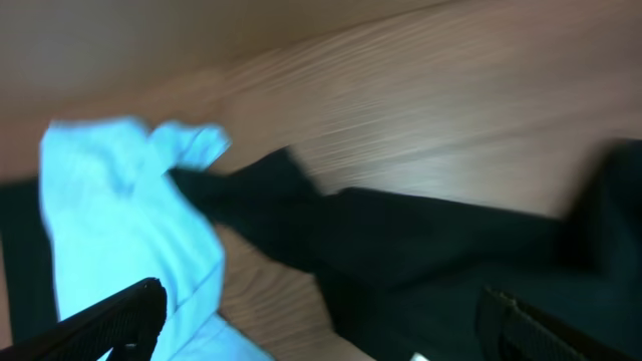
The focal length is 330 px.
Between pixel [550, 273] and pixel [125, 144], which is nearer the lens?
=> pixel [550, 273]
how far away is pixel [360, 319] from the camera in this shot
In cm, please. Just the number.
=> 34.5
Depth estimate for pixel [20, 131], please. In cm, please. Just the number.
=> 42.5
need distance pixel [213, 179] to pixel [125, 144]
In cm, please. Just the number.
=> 11.4
